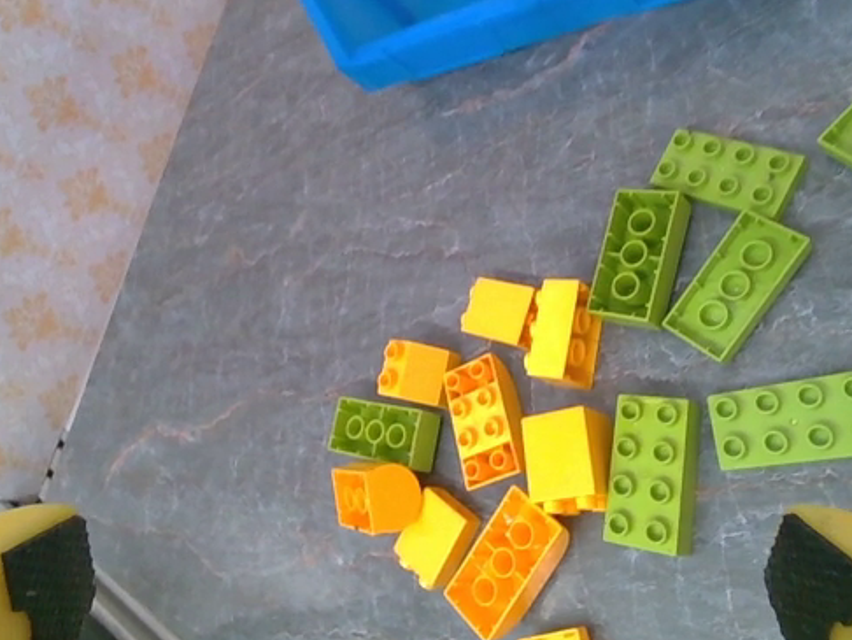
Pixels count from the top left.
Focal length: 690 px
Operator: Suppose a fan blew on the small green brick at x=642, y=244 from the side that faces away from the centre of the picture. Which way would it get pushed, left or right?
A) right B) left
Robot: B
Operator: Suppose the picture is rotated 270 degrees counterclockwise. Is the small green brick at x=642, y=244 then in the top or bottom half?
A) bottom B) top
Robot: A
